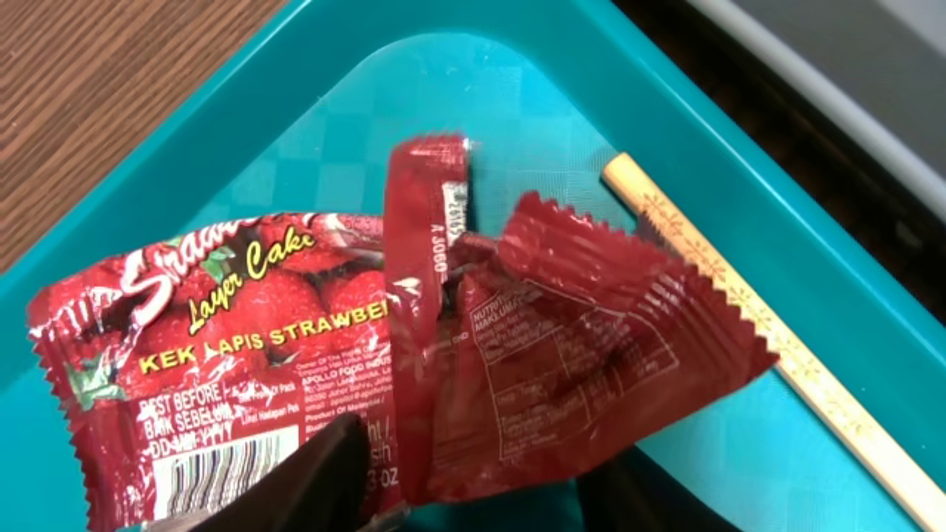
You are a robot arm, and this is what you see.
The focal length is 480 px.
Q1. If a spotlight crossed the photo starting at the right edge, would it light the teal serving tray located at x=620, y=133 after or before lighting the centre?
A: after
B: before
A1. B: before

Q2. Pulling the teal serving tray located at x=620, y=133 to centre it in the picture: is the trailing edge its right or left side?
A: right
B: left
A2. A: right

